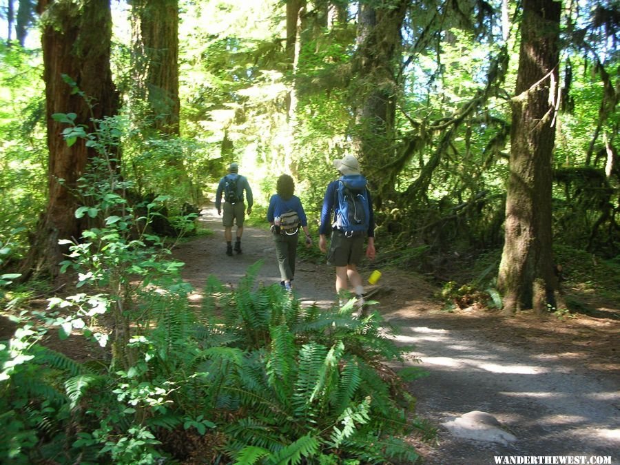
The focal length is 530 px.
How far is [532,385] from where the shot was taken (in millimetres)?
5668

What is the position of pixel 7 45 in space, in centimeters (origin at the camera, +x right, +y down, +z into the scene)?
(-719, -445, 1254)

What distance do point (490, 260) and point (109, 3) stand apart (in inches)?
330

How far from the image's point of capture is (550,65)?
776 centimetres

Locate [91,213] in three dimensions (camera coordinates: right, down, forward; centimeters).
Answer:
(-153, -13, 370)

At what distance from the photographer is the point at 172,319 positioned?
4688mm

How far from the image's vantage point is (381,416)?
14.0 feet

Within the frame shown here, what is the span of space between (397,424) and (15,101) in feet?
42.6

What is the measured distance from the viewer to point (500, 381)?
19.0 feet

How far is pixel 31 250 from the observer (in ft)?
29.4

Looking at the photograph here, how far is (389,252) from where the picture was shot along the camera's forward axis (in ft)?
40.2

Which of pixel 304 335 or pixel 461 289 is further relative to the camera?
pixel 461 289

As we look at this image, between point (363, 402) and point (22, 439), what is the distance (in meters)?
2.31

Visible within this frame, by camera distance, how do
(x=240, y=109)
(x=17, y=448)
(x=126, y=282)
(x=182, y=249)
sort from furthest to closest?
(x=240, y=109), (x=182, y=249), (x=126, y=282), (x=17, y=448)

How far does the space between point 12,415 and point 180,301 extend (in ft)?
5.92

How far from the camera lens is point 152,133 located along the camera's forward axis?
12.4 meters

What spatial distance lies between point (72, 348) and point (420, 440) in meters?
4.13

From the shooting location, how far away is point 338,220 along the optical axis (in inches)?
284

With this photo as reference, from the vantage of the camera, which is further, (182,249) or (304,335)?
(182,249)

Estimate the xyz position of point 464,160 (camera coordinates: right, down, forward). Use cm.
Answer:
(331, -155, 1127)

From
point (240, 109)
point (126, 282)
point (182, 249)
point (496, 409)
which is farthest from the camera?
point (240, 109)

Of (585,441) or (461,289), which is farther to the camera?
(461,289)

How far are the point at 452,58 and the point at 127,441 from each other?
19291 millimetres
